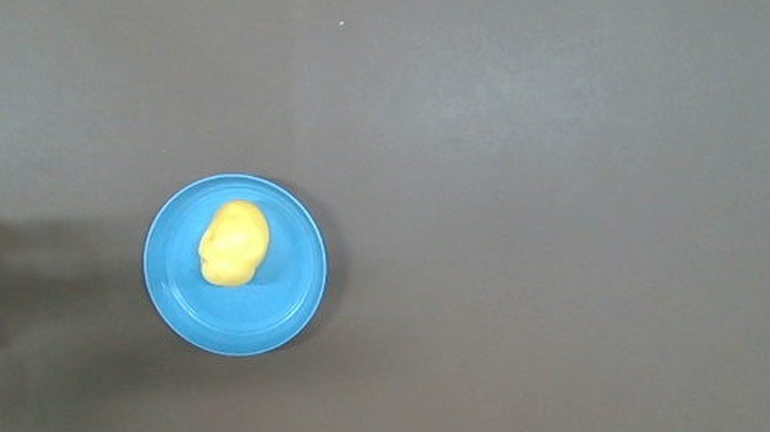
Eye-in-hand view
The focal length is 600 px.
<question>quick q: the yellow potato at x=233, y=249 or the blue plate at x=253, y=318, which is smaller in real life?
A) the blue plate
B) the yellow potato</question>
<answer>B</answer>
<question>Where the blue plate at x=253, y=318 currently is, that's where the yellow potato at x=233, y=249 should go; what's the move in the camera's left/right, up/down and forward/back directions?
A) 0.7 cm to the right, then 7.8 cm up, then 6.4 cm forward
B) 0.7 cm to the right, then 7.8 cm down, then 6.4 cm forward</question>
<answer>B</answer>
